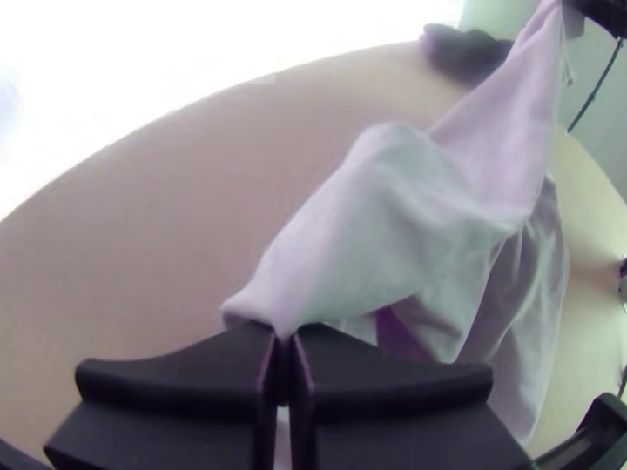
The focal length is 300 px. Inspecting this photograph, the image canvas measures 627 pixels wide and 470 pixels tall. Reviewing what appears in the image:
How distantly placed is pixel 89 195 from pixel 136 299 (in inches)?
6.59

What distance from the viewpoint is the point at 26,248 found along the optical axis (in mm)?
250

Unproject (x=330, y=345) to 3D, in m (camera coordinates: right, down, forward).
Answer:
(0.004, 0.026, 0.068)

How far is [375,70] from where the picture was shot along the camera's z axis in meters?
0.468

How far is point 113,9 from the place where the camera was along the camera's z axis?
27.1 centimetres

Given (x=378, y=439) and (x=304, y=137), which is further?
(x=304, y=137)

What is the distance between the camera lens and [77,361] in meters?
0.202

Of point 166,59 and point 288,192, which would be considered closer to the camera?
point 288,192

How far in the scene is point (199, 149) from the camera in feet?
1.118

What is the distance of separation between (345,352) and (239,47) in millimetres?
570

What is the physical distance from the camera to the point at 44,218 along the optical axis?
0.895ft

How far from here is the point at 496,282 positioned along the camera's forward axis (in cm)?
24.8

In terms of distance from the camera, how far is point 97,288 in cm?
24.1

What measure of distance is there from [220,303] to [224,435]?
8.96 inches

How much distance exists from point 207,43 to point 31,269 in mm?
451

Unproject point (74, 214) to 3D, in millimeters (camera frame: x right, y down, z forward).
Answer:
(-289, -27, 281)

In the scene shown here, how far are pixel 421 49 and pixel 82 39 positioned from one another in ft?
2.160

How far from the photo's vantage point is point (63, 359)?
0.200 metres

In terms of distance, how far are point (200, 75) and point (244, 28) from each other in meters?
0.120

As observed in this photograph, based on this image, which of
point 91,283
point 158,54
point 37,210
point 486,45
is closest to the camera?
point 91,283

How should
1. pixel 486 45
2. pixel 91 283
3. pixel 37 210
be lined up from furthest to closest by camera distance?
pixel 486 45 → pixel 37 210 → pixel 91 283

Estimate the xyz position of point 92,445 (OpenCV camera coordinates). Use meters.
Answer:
(-0.030, 0.030, 0.025)

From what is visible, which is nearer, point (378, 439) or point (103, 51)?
point (378, 439)
